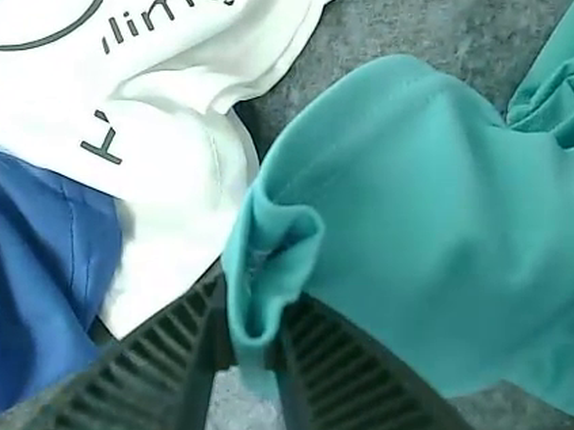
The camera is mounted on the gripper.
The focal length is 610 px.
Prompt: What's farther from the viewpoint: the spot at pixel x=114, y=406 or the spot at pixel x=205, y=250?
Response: The spot at pixel x=205, y=250.

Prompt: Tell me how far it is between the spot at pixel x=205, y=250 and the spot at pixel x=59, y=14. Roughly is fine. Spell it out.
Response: Four inches.

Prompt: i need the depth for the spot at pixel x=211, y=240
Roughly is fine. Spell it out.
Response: Nine inches.

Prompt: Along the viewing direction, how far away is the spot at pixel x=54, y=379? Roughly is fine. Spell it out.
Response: Nine inches.

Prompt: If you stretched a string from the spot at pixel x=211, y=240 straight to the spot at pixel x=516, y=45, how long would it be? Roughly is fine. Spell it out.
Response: Five inches.

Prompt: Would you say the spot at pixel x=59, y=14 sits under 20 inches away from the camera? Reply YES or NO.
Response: YES.

